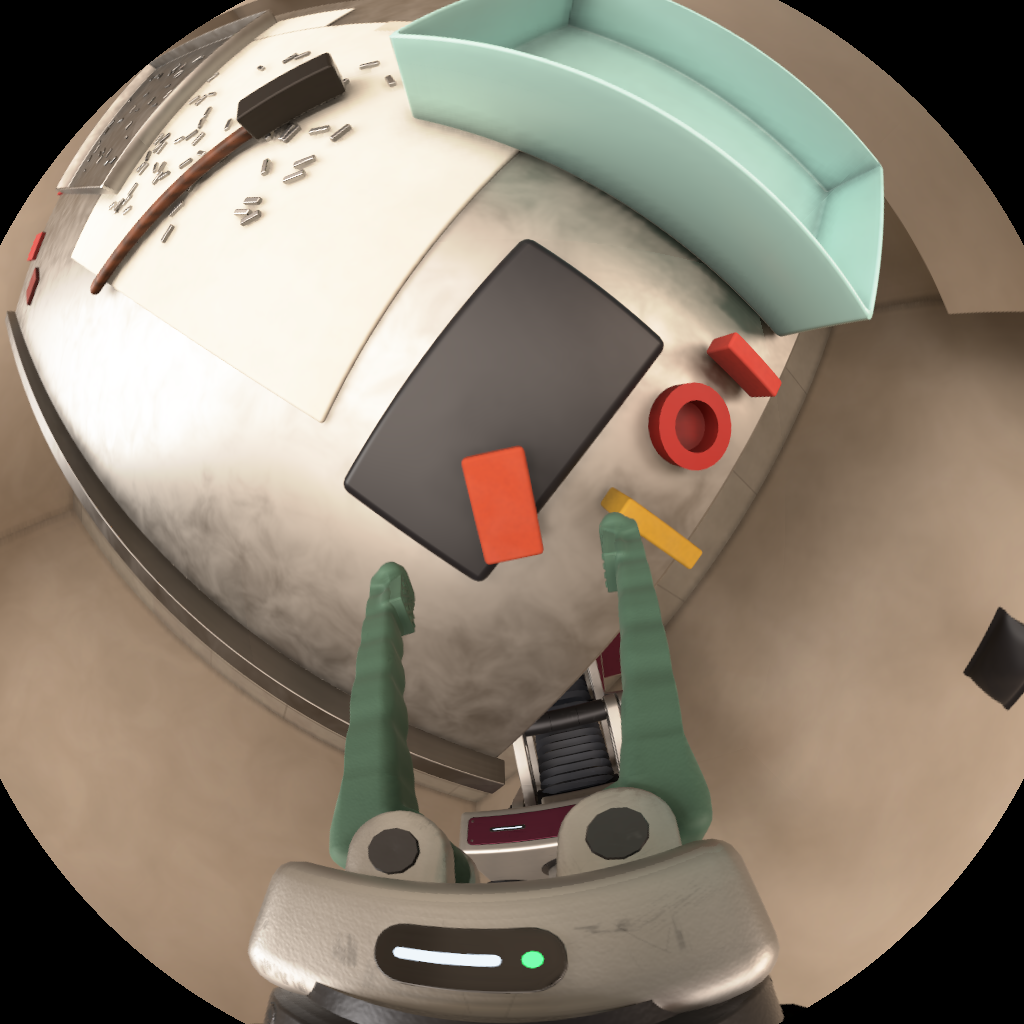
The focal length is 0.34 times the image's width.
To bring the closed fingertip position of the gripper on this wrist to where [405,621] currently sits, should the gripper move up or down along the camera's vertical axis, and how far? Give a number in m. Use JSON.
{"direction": "down", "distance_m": 0.022}

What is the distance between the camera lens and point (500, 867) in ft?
1.094

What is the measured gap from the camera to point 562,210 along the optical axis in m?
0.240

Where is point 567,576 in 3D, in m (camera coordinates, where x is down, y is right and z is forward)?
(0.063, 0.054, 0.332)

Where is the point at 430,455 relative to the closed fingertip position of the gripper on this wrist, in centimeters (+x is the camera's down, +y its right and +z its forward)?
(-7.0, -6.3, 10.5)

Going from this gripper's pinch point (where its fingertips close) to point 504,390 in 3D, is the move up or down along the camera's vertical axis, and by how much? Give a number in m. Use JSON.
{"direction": "up", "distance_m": 0.121}

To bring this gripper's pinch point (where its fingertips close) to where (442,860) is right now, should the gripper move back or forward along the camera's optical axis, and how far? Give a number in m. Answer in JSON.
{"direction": "back", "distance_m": 0.139}

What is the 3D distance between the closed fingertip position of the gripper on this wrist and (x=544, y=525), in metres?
0.151

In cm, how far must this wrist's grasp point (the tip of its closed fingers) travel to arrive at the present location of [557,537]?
15.7

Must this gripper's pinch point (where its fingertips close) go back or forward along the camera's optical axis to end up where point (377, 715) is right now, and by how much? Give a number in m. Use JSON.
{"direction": "back", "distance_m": 0.100}

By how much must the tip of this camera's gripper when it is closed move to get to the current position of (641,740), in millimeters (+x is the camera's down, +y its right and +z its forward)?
(18, 28, -121)

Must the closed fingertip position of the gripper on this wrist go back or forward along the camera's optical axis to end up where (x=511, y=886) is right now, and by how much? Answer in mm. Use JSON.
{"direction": "back", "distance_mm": 150}

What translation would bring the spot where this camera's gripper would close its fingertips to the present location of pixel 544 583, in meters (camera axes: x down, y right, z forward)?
(0.046, 0.036, 0.161)

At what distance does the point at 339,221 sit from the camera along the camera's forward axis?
0.744 ft

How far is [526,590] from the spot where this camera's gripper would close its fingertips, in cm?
17.2

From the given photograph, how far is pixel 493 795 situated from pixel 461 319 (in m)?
2.284

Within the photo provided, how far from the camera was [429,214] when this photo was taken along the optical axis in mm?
233

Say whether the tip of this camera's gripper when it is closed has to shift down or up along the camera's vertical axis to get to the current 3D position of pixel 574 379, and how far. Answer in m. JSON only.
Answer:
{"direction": "up", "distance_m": 0.131}

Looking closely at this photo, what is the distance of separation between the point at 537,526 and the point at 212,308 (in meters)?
0.429

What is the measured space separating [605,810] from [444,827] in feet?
7.458
